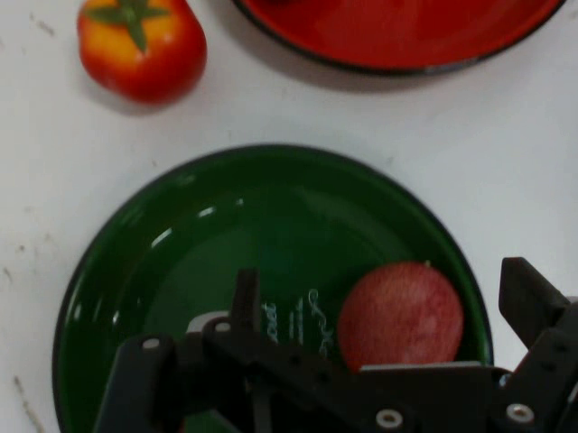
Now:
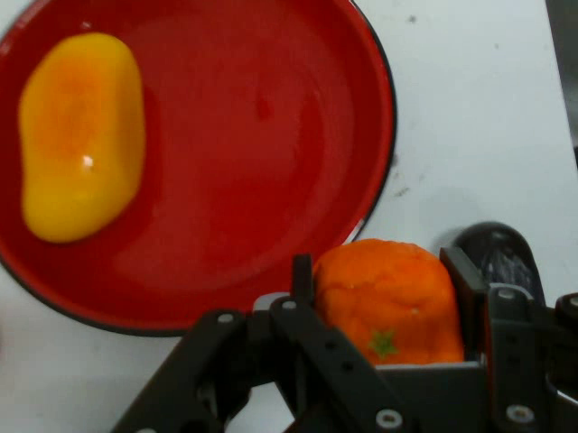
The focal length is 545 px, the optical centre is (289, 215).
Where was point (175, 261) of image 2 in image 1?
[368, 27]
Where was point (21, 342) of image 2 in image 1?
[221, 73]
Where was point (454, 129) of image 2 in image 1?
out of view
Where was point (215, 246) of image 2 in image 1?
[405, 21]
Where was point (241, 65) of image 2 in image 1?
out of view
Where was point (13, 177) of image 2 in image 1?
out of view
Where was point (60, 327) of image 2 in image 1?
[257, 68]
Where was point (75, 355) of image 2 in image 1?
[267, 91]
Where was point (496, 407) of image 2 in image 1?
on the gripper
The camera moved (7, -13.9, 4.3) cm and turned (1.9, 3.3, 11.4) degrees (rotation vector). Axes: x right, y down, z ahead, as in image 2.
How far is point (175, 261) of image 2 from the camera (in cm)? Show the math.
In image 1: (368, 27)
Lens distortion: small
Corrected for the turn = (368, 27) rotated by (-1.9, -3.3, -11.4) degrees = (299, 39)
Parallax in y = 39 - 261 = -222 px
Pixels from centre = 39 - 215 = -176 px
Depth = (focal length * move down - pixels from centre * move ahead) / parallax = (545 * (-13.9) - (-176) * 4.3) / (-222) = (-7575.5 - (-756.8)) / (-222) = -6818.7 / (-222) = 30.7 cm
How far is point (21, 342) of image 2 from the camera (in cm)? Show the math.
In image 1: (221, 73)
Lens distortion: small
Corrected for the turn = (221, 73) rotated by (-1.9, -3.3, -11.4) degrees = (165, 110)
Parallax in y = 110 - 342 = -232 px
Pixels from centre = 110 - 215 = -105 px
Depth = (focal length * move down - pixels from centre * move ahead) / parallax = (545 * (-13.9) - (-105) * 4.3) / (-232) = (-7575.5 - (-451.5)) / (-232) = -7124 / (-232) = 30.7 cm
